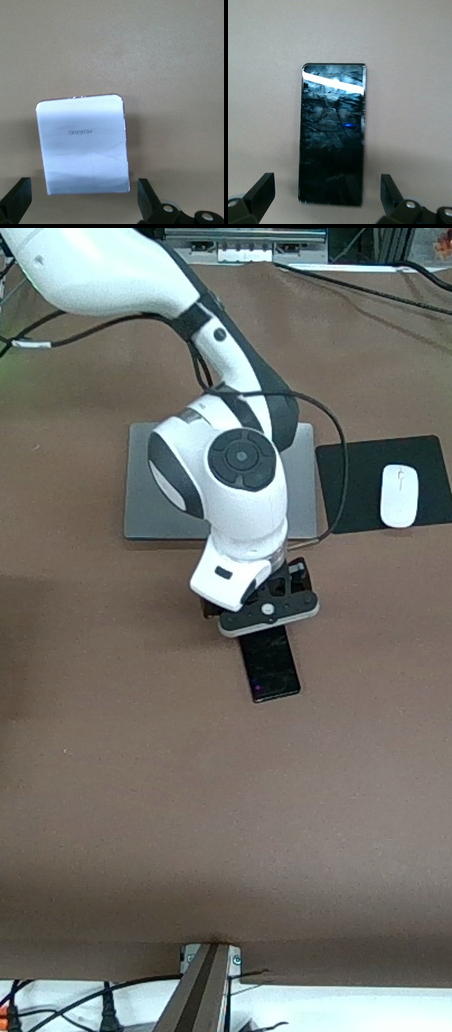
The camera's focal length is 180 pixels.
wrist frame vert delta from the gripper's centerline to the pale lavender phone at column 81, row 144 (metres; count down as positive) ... -0.04
